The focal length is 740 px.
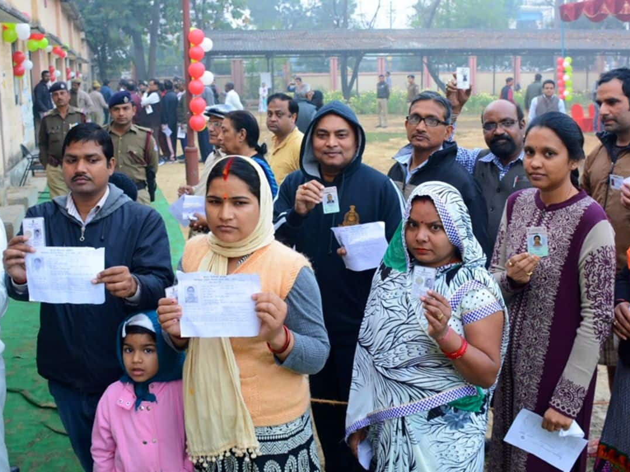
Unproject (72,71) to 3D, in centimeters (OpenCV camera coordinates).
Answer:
(-972, -660, 2977)

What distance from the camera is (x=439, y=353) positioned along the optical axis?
2.71 metres

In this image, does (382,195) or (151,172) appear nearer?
(382,195)

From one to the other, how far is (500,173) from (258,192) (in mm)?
2180

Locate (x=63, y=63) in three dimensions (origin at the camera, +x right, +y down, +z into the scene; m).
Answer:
(-8.89, -6.09, 26.27)

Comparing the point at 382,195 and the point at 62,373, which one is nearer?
the point at 62,373

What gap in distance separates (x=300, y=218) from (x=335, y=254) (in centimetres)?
25

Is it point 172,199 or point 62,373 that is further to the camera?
point 172,199

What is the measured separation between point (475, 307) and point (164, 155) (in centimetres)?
1831

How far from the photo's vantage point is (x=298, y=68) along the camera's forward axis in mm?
46332

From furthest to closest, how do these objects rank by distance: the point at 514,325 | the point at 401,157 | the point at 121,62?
the point at 121,62 > the point at 401,157 > the point at 514,325

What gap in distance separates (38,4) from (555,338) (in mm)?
19787

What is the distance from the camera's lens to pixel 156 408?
9.88 feet

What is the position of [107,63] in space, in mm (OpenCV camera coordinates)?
(-11729, -9759, 42020)

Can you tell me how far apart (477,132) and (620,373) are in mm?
25319

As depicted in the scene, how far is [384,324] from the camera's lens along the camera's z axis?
2.84 meters

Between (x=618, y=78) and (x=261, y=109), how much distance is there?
76.5 feet

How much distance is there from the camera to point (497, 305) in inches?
105

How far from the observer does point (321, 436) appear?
3831 mm

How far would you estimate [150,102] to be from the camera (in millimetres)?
18614

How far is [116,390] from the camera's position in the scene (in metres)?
3.02

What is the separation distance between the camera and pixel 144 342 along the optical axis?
117 inches

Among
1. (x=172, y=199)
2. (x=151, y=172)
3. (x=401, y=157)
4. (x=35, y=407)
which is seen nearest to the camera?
(x=401, y=157)
